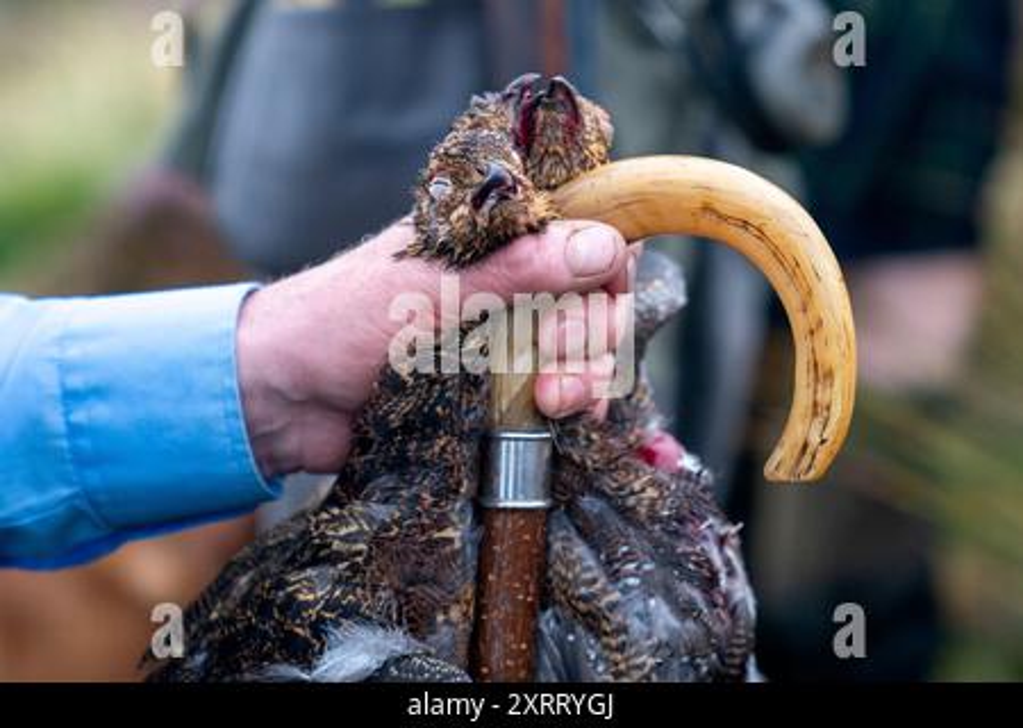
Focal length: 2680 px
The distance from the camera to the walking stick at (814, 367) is 42 in.
